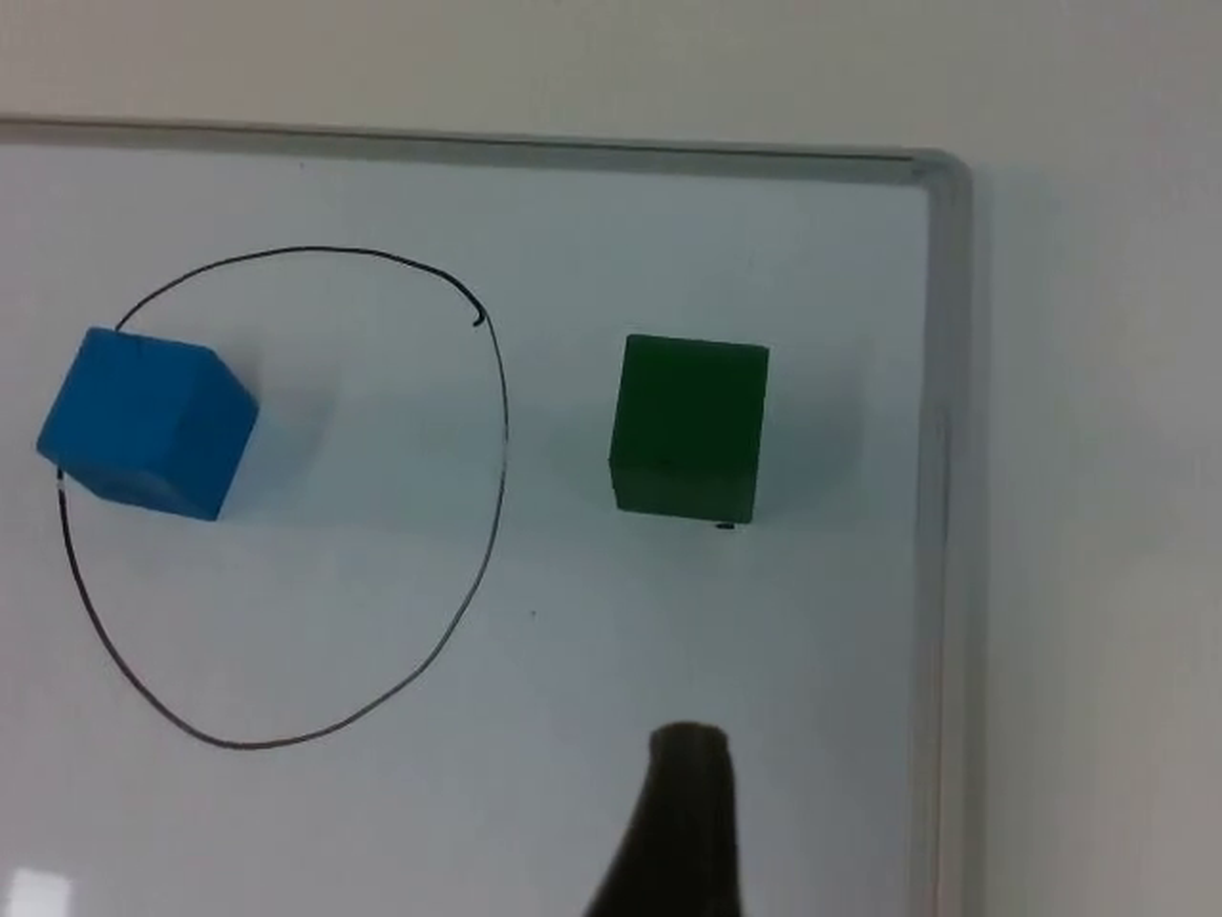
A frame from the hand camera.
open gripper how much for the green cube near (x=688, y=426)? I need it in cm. around 4.8 centimeters
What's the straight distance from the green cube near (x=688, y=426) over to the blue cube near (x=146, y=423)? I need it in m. around 0.187 meters
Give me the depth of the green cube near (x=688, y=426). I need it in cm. around 38.4 centimeters
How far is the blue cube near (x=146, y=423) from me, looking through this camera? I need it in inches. around 15.9 inches
